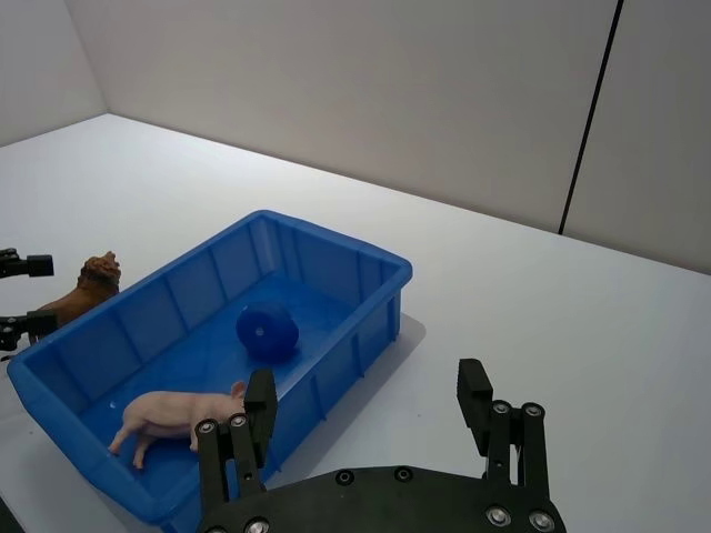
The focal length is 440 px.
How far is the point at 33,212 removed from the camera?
61.4 cm

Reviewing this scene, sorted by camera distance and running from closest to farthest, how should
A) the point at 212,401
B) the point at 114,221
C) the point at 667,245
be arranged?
1. the point at 212,401
2. the point at 667,245
3. the point at 114,221

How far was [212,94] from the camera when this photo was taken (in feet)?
2.389

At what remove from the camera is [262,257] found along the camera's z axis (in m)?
0.445

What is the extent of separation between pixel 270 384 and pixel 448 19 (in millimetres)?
437

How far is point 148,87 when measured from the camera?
836 mm

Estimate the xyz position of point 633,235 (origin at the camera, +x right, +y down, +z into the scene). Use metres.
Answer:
(0.292, -0.033, 0.452)

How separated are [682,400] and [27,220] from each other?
762 millimetres

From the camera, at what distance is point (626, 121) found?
403 mm

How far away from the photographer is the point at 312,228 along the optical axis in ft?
1.315

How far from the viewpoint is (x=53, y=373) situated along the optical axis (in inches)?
12.17

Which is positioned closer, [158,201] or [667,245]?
[667,245]

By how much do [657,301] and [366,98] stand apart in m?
0.398

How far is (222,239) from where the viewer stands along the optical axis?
1.306 ft

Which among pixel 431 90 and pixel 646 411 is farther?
pixel 431 90

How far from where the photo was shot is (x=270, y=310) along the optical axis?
13.90 inches

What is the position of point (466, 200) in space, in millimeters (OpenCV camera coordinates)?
(142, -85, 552)

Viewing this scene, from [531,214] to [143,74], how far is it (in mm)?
746

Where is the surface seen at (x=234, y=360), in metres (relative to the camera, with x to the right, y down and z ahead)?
(-0.100, 0.079, 0.370)

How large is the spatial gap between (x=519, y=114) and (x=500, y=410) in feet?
1.291

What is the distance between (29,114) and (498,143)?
0.872 m

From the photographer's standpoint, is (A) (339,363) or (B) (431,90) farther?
(B) (431,90)

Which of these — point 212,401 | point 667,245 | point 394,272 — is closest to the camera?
point 212,401
